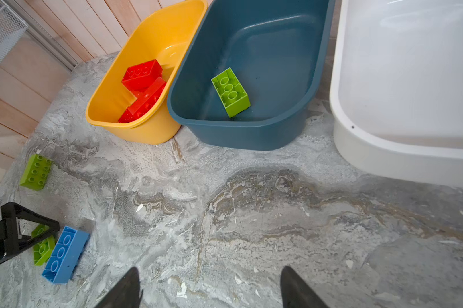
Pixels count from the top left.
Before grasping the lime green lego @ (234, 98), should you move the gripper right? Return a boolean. True
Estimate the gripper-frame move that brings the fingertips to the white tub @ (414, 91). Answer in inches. 8.0 in to the right / 2.7 in up / 5.7 in forward
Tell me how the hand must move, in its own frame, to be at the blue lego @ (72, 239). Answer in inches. 7.7 in to the left / 4.5 in down / 5.3 in forward
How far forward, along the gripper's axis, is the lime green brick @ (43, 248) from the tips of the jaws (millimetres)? 157 mm
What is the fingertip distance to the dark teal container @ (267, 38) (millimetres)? 340 mm
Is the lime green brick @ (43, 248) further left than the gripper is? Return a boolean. True
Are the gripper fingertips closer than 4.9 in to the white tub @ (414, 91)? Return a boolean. False
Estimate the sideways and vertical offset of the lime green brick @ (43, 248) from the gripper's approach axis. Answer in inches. 10.6 in to the left / 6.1 in down
